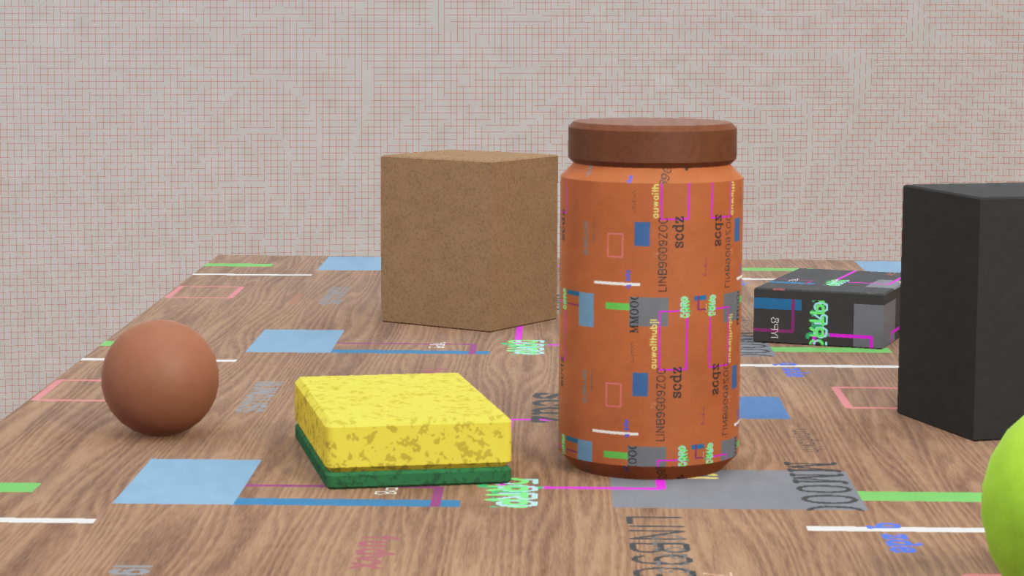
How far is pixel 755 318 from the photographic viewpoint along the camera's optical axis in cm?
119.7

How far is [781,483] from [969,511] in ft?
0.24

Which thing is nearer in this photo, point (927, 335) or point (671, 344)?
point (671, 344)

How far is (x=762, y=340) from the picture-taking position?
1.20m

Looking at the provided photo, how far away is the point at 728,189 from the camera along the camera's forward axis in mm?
851

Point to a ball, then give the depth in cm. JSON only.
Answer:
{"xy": [159, 378], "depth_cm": 91.1}

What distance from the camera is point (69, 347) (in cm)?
417.1

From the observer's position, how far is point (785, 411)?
1.00 metres

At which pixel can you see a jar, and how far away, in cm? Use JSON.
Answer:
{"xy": [650, 297], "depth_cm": 84.3}

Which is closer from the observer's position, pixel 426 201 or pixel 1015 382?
pixel 1015 382

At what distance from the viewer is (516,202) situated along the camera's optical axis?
1238mm

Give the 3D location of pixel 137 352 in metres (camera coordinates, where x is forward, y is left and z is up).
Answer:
(0.914, 0.144, -0.025)

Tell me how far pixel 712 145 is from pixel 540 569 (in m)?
0.20

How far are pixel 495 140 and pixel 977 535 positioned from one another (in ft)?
11.75

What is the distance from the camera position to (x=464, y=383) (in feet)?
3.01

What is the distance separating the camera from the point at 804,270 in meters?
1.27

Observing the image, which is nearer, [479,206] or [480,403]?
[480,403]

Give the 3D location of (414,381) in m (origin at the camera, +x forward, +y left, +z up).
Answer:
(0.920, 0.038, -0.036)

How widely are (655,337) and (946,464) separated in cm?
12.9
